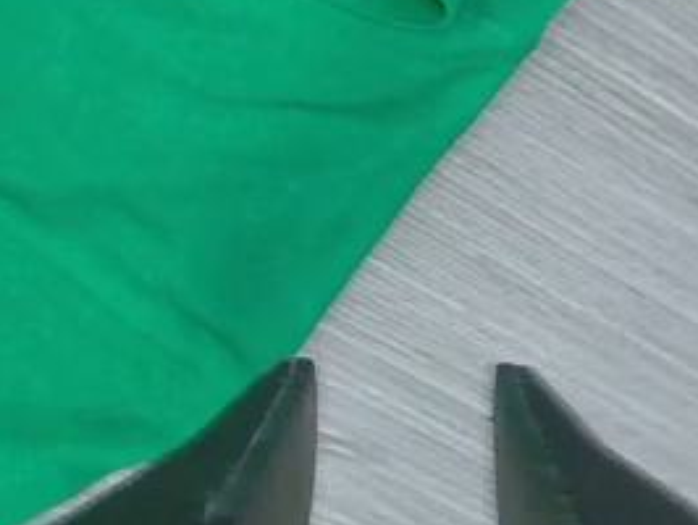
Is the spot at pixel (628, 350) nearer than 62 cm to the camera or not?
yep

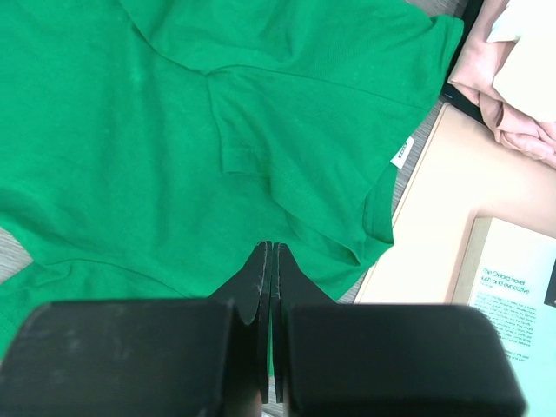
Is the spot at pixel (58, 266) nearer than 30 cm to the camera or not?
yep

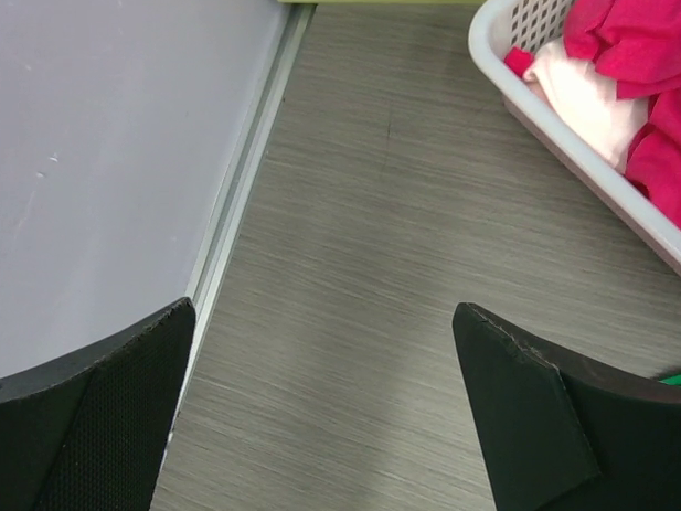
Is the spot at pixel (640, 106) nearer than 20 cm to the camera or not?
nope

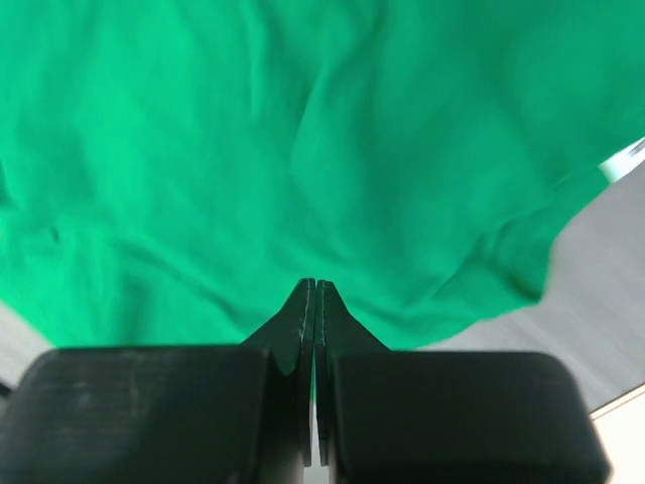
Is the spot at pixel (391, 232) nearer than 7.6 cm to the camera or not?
nope

